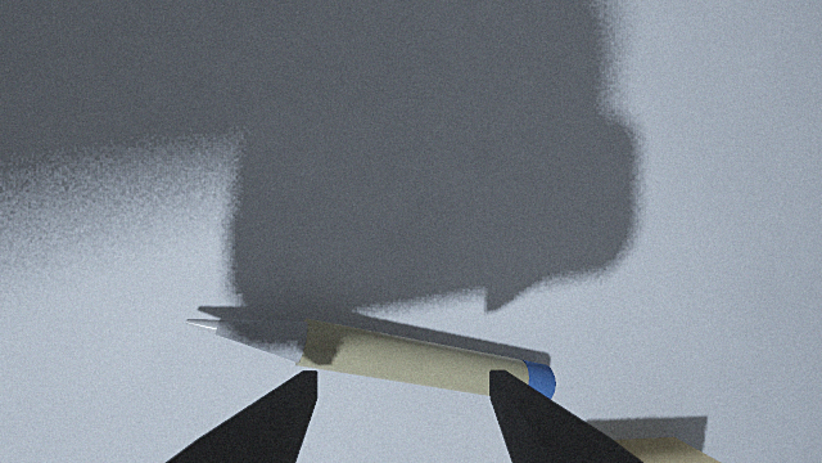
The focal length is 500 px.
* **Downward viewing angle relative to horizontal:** 70°
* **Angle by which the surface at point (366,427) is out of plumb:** 90°
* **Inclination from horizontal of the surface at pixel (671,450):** 90°
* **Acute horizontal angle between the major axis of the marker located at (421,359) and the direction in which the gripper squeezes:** 16°
